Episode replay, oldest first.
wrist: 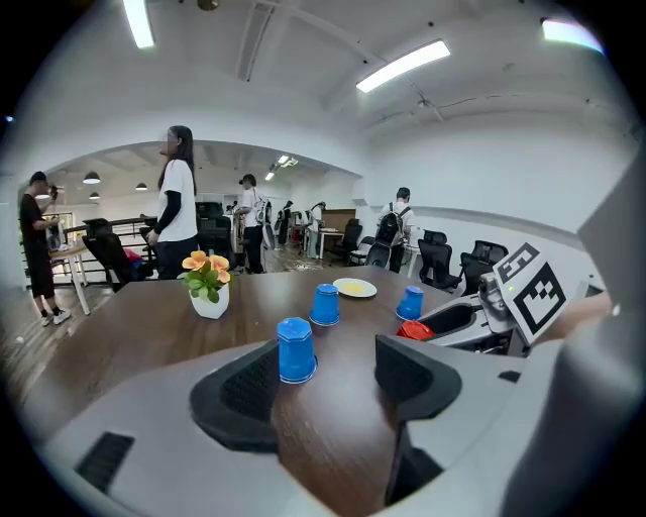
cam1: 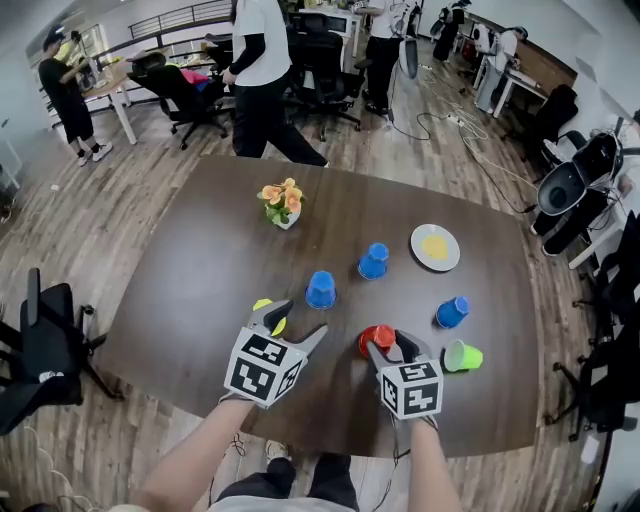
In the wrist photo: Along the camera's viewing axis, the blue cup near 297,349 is 0.18 m out.
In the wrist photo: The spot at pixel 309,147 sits 2.29 m from the camera.
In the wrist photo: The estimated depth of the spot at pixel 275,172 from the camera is 4.60 m.
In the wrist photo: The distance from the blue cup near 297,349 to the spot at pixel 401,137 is 3.54 m.
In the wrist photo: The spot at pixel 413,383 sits 0.05 m from the camera.
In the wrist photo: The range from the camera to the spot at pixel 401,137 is 2.23 m.
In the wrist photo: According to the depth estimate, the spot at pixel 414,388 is 0.05 m from the camera.
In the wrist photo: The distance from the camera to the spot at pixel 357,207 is 3.45 m.
